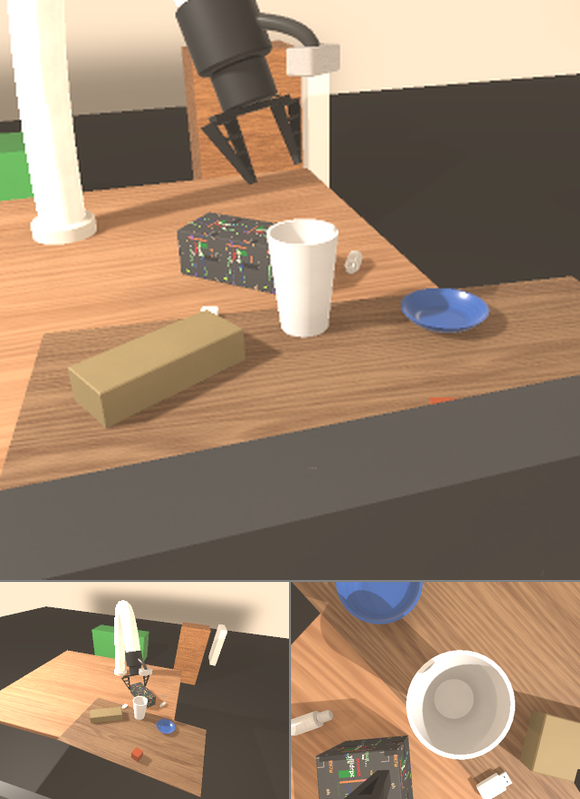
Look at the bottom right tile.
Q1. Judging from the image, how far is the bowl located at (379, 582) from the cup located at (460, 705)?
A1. About 16.3 centimetres apart.

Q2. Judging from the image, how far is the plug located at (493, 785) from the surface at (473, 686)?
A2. About 11.1 centimetres apart.

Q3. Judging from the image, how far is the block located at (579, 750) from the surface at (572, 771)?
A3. About 2.1 centimetres apart.

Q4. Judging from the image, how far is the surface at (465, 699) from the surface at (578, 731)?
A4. About 11.6 centimetres apart.

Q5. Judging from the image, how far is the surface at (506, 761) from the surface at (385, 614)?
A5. About 21.2 centimetres apart.

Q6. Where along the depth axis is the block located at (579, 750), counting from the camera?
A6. It's roughly 21.3 centimetres from the lens.

